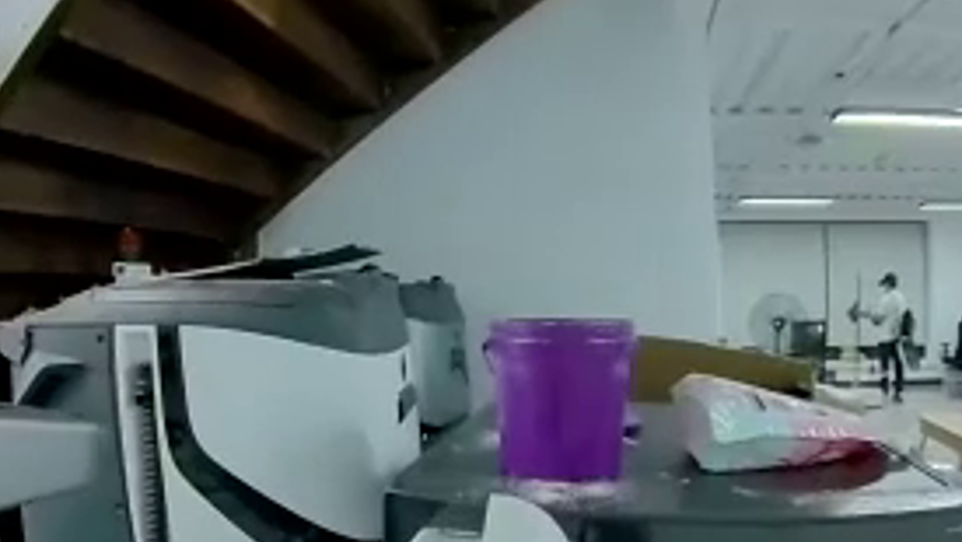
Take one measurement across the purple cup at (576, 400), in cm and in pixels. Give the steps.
Real size ≈ 13.5 cm
Edges: (498, 400), (627, 400)
Size in the image = 627 − 498 = 129 px
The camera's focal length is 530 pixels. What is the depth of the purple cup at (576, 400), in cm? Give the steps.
Depth = focal length × real size ÷ size in the image = 530 × 13.5 ÷ 129 = 55.5 cm
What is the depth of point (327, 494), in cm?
70.3
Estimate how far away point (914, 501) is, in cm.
39.3
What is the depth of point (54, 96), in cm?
104.2
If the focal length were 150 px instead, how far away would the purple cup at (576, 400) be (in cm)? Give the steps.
Depth = focal length × real size ÷ size in the image = 150 × 13.5 ÷ 129 = 15.7 cm
